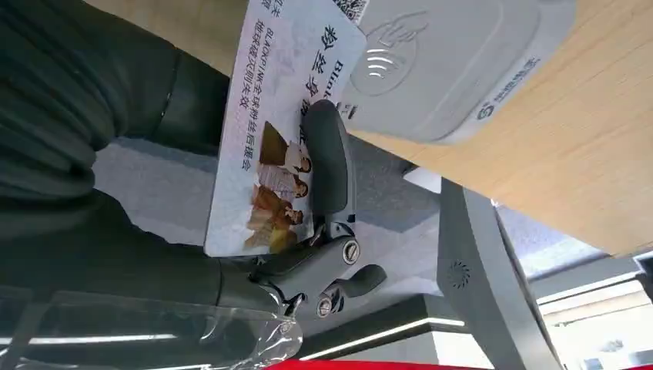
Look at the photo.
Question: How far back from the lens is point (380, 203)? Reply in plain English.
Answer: Maybe 1.55 m.

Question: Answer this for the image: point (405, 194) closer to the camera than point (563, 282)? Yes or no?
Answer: yes

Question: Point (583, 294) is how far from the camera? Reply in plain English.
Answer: Maybe 2.73 m.

